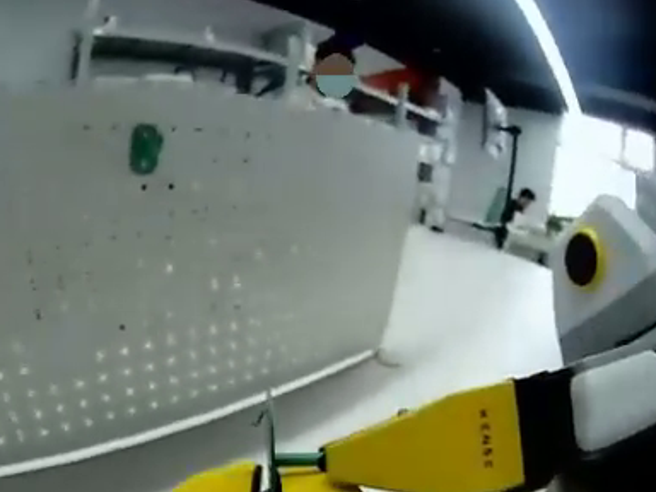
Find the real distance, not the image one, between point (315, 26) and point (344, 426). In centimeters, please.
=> 362.3 cm
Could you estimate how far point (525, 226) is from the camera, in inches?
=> 128.2 in
